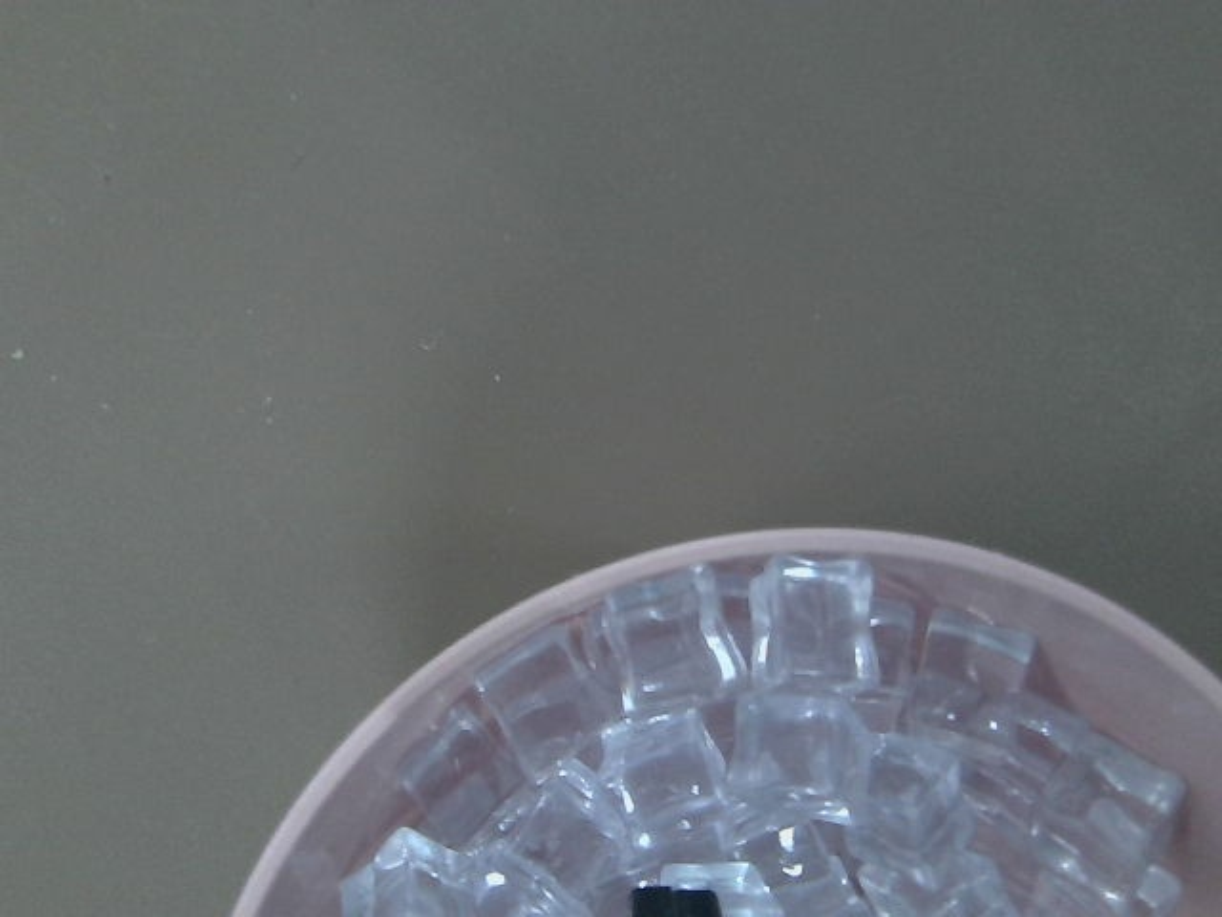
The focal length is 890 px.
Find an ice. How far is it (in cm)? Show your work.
Pixel: (808, 602)
Edge pixels: (753, 623), (867, 623)
Size in the image = 867 − 753 = 114 px
Physical size ≈ 2.3 cm
Depth = focal length × physical size ÷ size in the image = 890 × 2.3 ÷ 114 = 18.0 cm
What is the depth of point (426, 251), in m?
0.229
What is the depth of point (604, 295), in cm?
23.1
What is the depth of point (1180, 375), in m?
0.239
